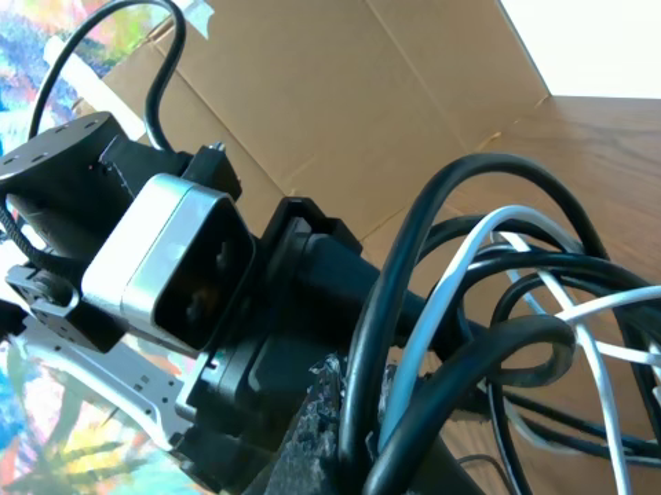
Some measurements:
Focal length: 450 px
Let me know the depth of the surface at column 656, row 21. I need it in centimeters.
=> roughly 57.9 centimeters
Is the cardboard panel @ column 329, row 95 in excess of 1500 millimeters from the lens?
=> nope
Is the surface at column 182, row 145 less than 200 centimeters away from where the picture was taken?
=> yep
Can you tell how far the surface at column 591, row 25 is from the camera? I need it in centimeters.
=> roughly 69.6 centimeters
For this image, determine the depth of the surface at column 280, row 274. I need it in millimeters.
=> roughly 174 millimeters
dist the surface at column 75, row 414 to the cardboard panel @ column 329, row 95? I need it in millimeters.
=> roughly 994 millimeters
